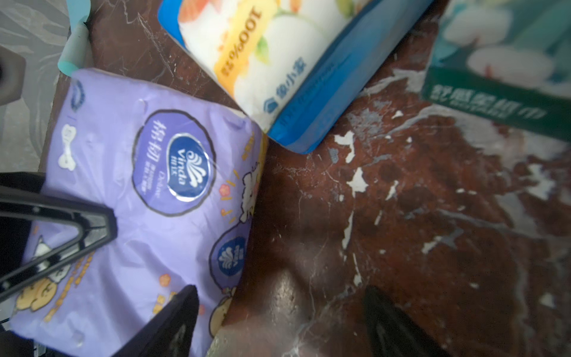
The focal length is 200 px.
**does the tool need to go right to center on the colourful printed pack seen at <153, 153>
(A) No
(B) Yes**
(A) No

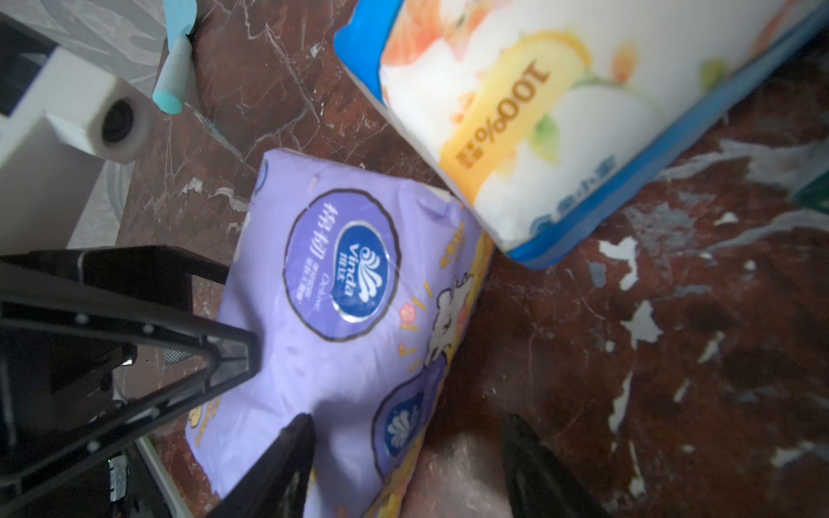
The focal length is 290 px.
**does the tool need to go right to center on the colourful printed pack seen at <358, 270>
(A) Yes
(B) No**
(B) No

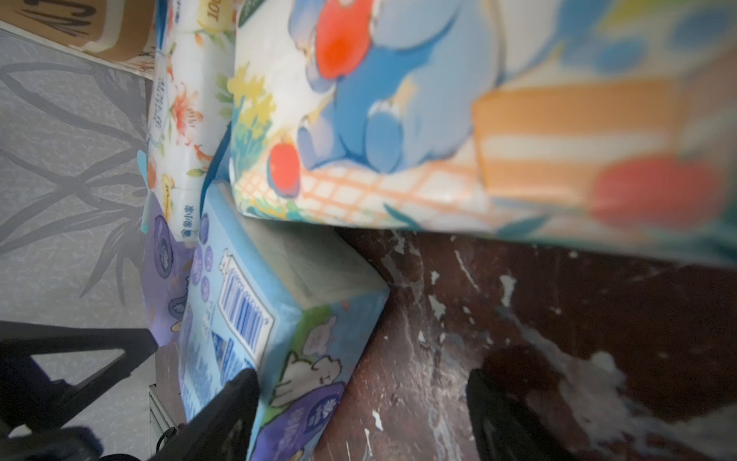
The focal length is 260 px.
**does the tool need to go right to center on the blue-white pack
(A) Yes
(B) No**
(B) No

